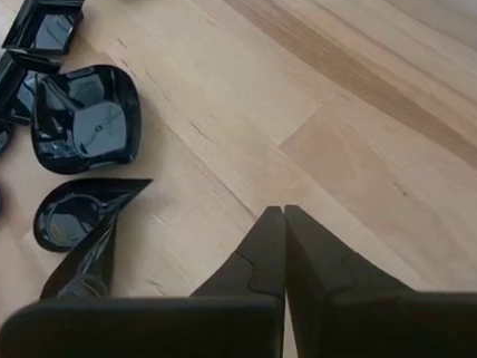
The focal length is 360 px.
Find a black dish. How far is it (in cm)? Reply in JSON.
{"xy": [87, 105], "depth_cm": 27.3}
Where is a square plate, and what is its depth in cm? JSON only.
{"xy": [49, 17], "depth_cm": 32.9}
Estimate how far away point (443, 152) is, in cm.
24.3
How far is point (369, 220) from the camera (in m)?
0.234
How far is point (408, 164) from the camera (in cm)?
24.4
